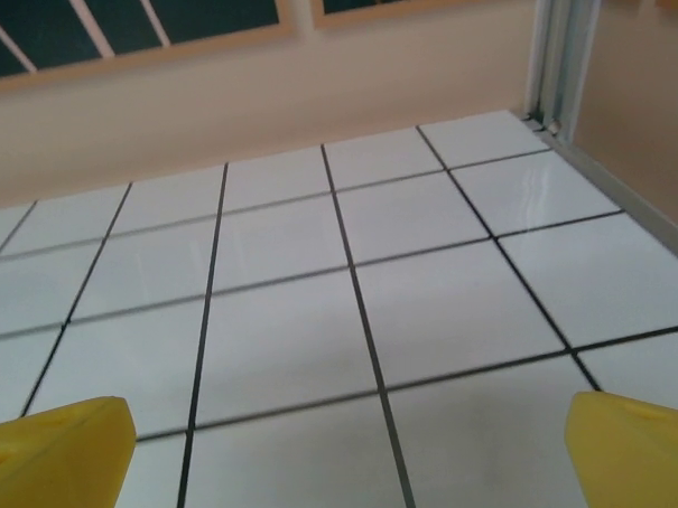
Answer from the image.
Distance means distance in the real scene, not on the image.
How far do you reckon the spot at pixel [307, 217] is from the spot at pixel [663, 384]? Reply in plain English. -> Just about 0.252 metres.
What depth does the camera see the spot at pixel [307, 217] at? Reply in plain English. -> It's 0.358 metres away.
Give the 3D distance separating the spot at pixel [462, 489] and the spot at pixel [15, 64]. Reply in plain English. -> Somewhere around 0.500 metres.
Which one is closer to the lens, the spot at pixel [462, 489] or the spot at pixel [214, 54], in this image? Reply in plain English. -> It looks like the spot at pixel [462, 489] is nearer.
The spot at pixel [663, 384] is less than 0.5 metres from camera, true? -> yes
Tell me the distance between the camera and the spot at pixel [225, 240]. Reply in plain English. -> Estimated at 0.350 metres.
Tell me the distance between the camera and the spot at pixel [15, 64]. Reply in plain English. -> 0.407 metres or so.
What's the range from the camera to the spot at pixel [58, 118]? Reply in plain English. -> Its depth is about 0.441 metres.
